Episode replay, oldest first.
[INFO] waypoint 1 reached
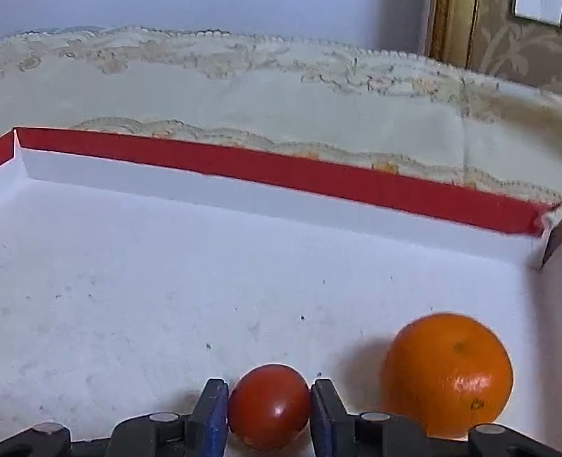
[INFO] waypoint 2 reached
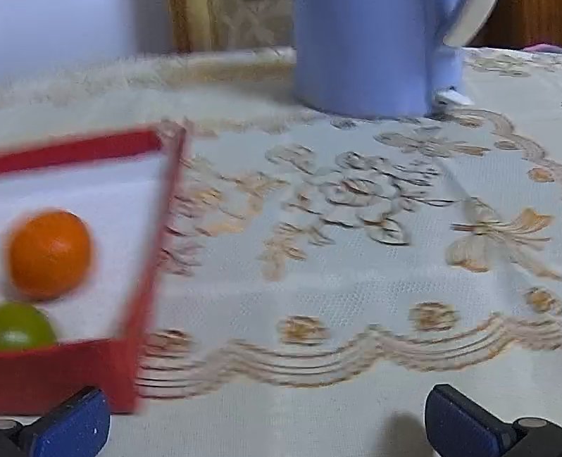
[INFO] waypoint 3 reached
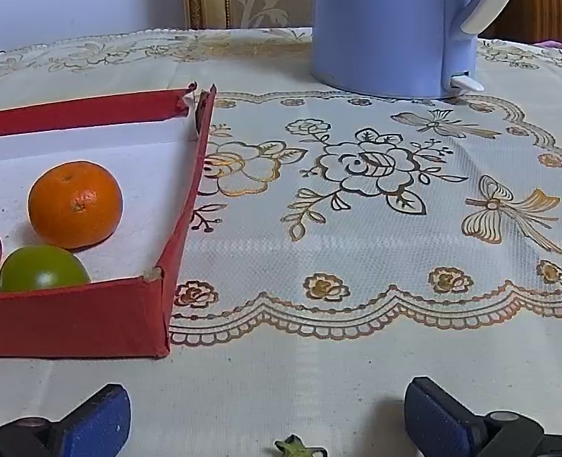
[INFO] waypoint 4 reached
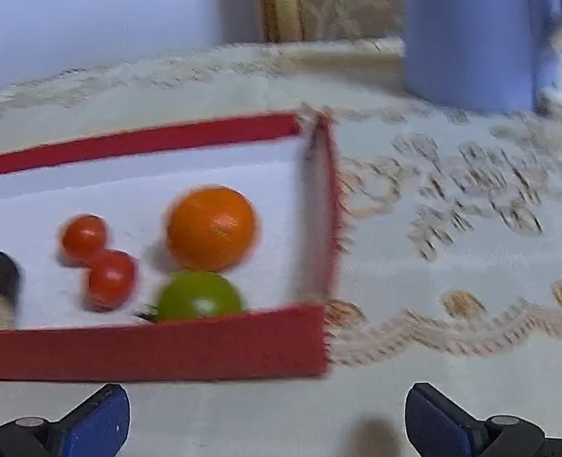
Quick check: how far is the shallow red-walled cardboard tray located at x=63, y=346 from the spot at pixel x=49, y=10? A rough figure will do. 95cm
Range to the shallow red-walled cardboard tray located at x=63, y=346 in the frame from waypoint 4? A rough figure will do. 18cm
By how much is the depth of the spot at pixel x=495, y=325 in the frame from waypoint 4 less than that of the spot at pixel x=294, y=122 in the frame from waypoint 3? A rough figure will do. 16cm
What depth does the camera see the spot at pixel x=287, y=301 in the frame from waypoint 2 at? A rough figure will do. 22cm
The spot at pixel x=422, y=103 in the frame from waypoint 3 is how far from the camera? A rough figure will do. 40cm
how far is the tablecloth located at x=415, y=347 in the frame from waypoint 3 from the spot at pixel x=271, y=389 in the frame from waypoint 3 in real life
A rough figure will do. 5cm
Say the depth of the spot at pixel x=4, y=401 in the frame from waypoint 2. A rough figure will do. 16cm
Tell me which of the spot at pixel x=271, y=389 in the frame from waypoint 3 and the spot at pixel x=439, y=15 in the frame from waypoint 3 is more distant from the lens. the spot at pixel x=439, y=15 in the frame from waypoint 3
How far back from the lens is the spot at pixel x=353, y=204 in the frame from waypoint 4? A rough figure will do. 30cm
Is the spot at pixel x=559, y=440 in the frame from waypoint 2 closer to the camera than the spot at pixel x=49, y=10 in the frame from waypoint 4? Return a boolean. true
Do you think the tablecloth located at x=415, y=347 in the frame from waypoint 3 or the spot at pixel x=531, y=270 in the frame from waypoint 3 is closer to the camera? the tablecloth located at x=415, y=347 in the frame from waypoint 3
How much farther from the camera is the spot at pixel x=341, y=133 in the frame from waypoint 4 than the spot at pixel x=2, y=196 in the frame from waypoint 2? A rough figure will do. 8cm
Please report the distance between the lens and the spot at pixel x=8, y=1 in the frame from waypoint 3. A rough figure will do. 86cm
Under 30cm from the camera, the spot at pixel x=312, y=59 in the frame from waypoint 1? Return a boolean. false
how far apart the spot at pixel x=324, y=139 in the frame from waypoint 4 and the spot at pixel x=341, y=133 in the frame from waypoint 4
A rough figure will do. 9cm
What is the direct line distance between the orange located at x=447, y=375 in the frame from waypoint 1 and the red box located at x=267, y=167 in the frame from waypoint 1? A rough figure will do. 15cm
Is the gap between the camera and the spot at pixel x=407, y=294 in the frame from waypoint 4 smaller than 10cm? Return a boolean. false
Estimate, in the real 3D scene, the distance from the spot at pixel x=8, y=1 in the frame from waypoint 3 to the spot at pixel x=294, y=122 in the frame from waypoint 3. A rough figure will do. 82cm
